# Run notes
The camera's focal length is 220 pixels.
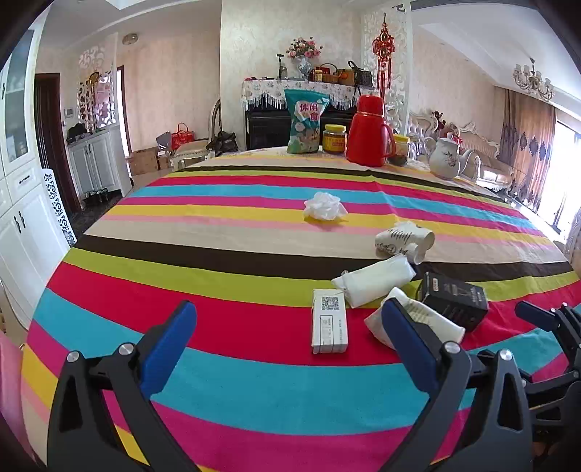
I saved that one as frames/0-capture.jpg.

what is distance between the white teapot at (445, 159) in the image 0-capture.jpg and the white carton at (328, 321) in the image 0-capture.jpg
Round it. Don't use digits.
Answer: Seventy-two centimetres
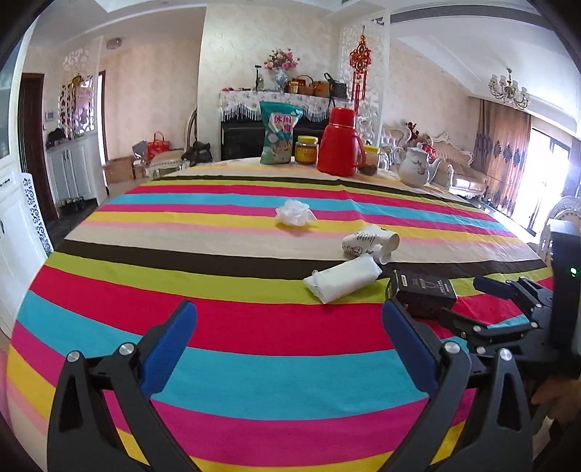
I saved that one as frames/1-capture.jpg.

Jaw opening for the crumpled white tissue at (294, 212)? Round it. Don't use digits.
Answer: Five centimetres
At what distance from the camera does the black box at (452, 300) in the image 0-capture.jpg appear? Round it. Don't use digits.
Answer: Seventeen centimetres
